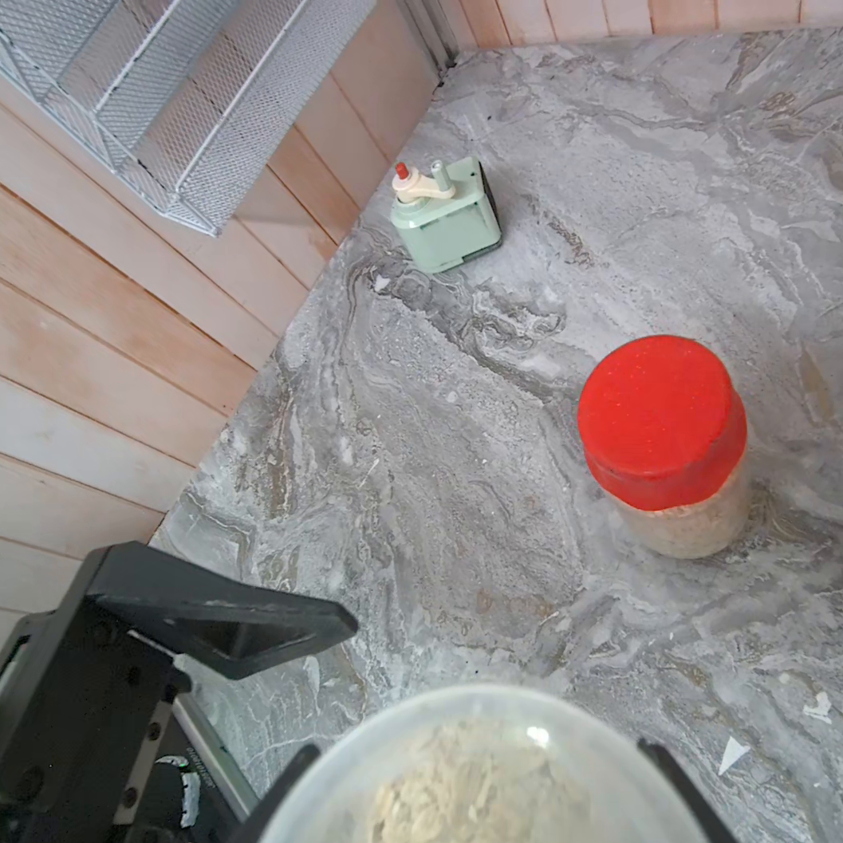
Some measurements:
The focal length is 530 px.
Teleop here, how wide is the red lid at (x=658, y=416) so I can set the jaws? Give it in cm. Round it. 7 centimeters.
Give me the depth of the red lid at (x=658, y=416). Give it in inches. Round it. 9 inches.
